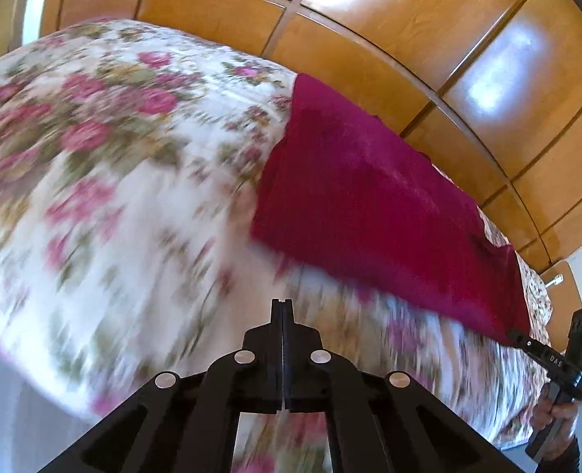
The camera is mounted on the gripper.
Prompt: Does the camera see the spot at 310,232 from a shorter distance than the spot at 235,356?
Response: Nope

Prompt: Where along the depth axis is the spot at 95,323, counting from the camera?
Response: 96 mm

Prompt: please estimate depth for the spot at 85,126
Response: 149 mm

